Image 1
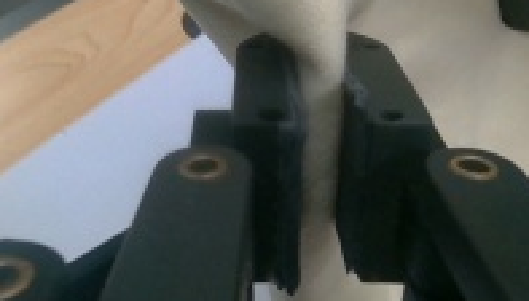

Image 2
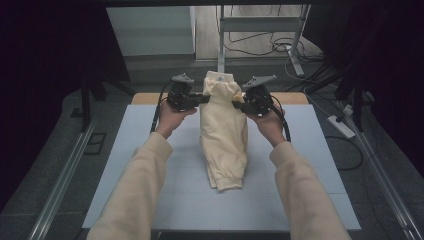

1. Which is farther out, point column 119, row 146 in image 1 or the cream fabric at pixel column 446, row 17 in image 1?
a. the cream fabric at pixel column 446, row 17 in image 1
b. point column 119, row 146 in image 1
b.
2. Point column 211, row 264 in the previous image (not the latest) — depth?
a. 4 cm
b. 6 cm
b.
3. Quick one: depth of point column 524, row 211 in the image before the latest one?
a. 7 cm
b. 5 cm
a.
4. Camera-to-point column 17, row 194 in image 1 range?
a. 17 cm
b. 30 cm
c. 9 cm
b.
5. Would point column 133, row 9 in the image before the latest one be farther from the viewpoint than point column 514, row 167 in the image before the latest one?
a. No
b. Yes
b.
